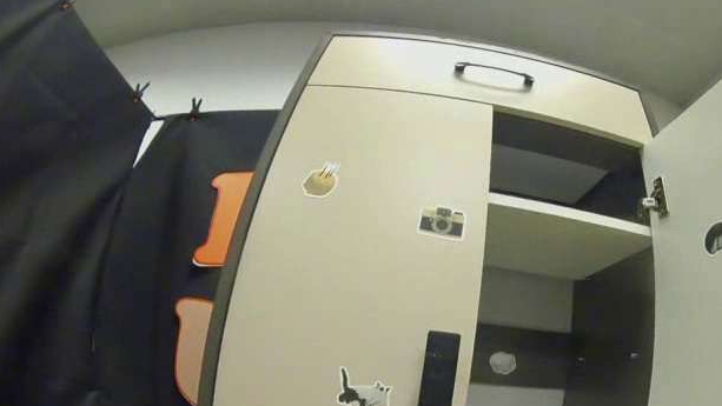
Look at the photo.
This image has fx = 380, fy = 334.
From where the picture was taken, the black vertical handle seen at x=436, y=399 is about 274 mm away.
Checking the white shelf seen at x=556, y=228 against the spot at x=144, y=281, the one with less depth is the white shelf seen at x=556, y=228.
The spot at x=462, y=111 appears at a camera distance of 475 mm.
Comparing how far the spot at x=630, y=219 and the spot at x=464, y=372 are from the camera, the farther is the spot at x=630, y=219.
